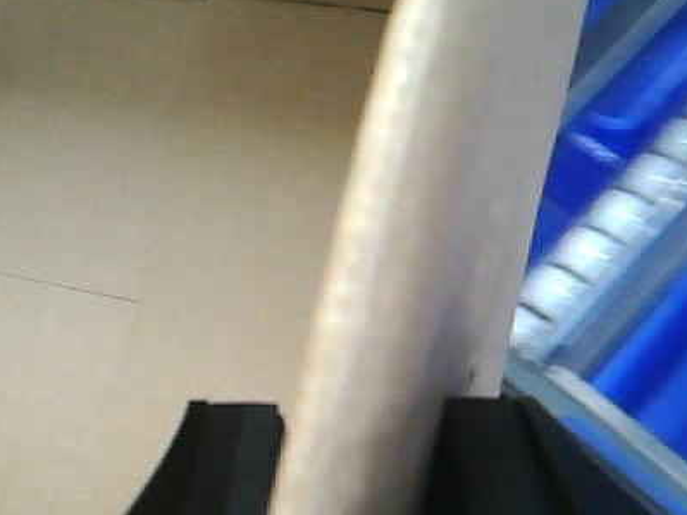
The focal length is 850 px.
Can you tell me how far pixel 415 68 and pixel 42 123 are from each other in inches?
12.56

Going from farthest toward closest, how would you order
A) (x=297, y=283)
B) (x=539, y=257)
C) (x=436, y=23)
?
(x=539, y=257)
(x=297, y=283)
(x=436, y=23)

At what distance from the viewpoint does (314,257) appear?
12.96 inches

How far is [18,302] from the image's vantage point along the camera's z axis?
0.356 meters

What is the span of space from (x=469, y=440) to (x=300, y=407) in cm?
2.7

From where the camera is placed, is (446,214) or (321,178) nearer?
(446,214)

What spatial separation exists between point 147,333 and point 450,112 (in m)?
0.273

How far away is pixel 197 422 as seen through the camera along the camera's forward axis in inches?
4.19

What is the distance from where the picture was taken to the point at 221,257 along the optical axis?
338 millimetres

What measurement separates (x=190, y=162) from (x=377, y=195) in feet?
0.910

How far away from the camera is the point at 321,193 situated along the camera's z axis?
33.4cm

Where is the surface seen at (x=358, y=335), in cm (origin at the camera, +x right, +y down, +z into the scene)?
(0.1, 0.7, 8.0)

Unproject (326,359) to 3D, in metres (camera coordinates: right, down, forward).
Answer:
(-0.002, 0.009, 0.079)

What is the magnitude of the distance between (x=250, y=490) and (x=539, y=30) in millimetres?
88

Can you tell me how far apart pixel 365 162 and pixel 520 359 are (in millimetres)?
424

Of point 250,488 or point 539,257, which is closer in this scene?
point 250,488

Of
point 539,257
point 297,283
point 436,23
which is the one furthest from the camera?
point 539,257

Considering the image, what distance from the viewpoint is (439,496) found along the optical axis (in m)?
0.100

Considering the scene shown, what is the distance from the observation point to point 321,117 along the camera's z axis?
336 mm

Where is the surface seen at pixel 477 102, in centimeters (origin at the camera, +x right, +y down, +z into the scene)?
(1.5, -1.7, 9.3)

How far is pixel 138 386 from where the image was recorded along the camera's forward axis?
33.7 cm

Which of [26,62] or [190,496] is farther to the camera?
[26,62]

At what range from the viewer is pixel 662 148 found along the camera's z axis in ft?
1.824
